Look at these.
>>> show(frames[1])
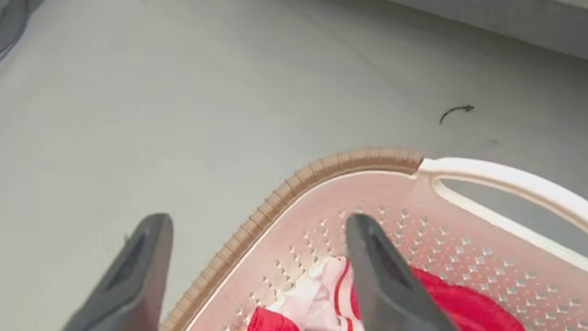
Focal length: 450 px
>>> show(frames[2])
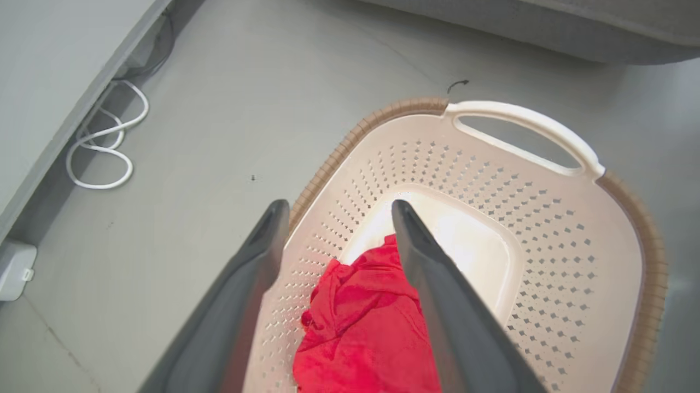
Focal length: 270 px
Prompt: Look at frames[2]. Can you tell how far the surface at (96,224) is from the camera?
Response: 42.0 cm

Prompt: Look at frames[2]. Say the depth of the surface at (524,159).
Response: 20.6 cm

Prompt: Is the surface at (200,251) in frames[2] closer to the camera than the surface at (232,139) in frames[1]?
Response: yes

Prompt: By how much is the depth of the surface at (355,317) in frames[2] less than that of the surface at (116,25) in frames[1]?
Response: 29.3 cm

